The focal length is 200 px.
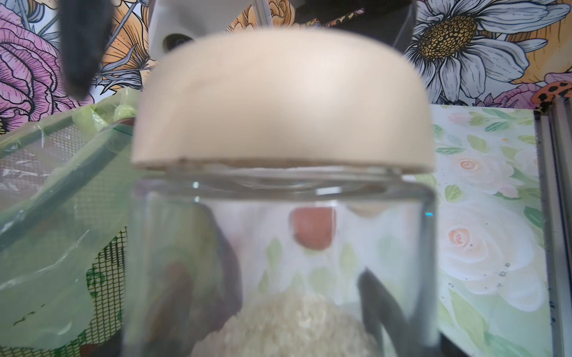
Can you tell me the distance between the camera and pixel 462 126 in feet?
1.409

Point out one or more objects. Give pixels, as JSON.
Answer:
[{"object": "beige round screw lid", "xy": [278, 102]}, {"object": "small squat clear glass jar", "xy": [278, 247]}]

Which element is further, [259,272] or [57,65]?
[57,65]

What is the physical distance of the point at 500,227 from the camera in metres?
0.282

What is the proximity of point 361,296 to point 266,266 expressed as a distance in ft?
0.094

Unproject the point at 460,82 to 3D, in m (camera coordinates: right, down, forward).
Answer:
(0.449, -0.210, 0.496)

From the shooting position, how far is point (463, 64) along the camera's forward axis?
1.553 feet

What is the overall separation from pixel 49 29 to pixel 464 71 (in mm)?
866

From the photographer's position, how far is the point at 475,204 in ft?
1.024

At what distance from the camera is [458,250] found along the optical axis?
0.904ft

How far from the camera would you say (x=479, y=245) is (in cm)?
27.2

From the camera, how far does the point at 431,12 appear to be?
0.452 m

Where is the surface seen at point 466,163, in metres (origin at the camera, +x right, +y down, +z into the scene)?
(0.342, -0.017, 0.367)

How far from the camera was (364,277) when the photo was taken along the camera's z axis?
6.1cm

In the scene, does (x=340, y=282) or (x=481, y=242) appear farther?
(x=481, y=242)

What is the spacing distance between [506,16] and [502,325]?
0.522 meters

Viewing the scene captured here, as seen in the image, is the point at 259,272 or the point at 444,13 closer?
the point at 259,272

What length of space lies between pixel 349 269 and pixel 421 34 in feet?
2.069
